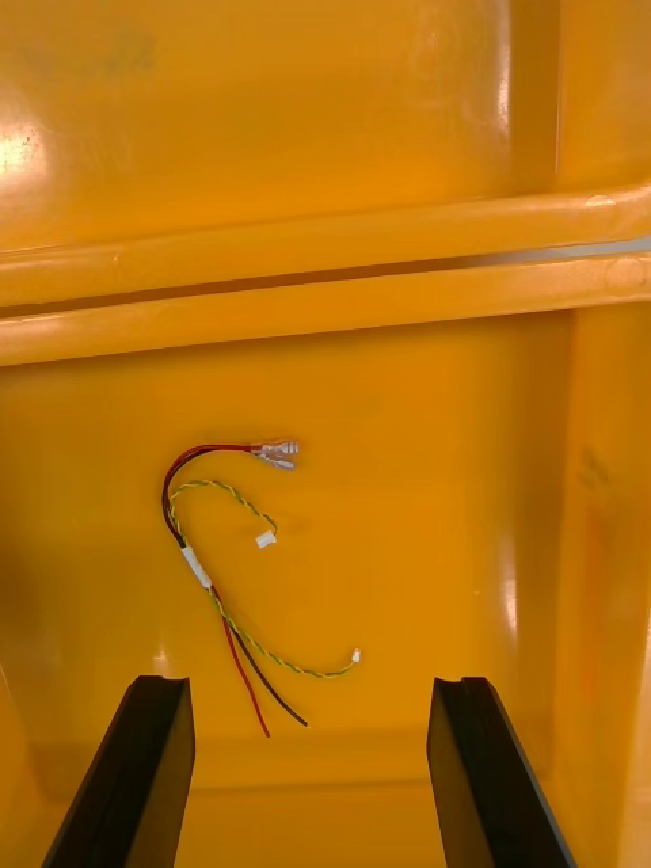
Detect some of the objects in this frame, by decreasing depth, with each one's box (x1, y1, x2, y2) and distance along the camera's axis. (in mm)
- wire cable harness: [161, 441, 361, 738]; 247 mm
- yellow plastic bin: [0, 0, 651, 868]; 159 mm

